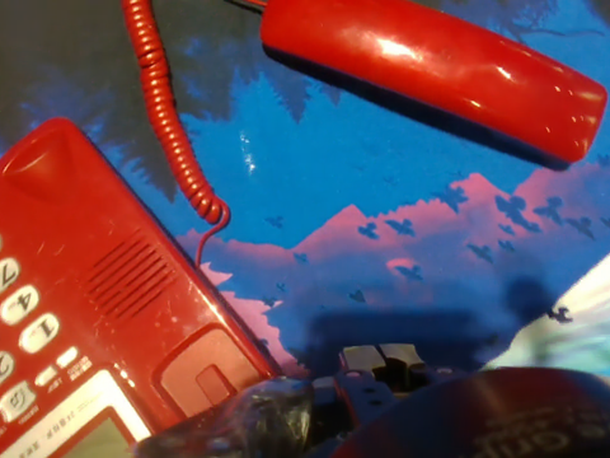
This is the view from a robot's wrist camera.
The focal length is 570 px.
Operator: Straight-line distance, the surface at (17, 163) to the surface at (184, 125)? Measure in centimetres. Roughly is fine.
Robot: 9
Operator: At what distance from the camera does the surface at (210, 313) appear? Measure in centimetres. Roughly is fine.
Robot: 30
Operator: Estimate how far the surface at (305, 323) lies from the surface at (566, 269) in the physical scene. Measure in centimetres. Roughly is fine.
Robot: 16
Operator: the surface at (305, 323) or the surface at (224, 353) nearer to camera
Robot: surface at (224, 353)
Operator: What's the z-distance of the surface at (17, 163) from the camera? Measure in centimetres. Roughly is fine.
Robot: 31
Operator: Range to the surface at (184, 125)? Measure in centimetres. Roughly is fine.
Robot: 34
Operator: What distance is the surface at (566, 269) from the camera at? Measure in centimetres. Roughly is fine.
Robot: 35
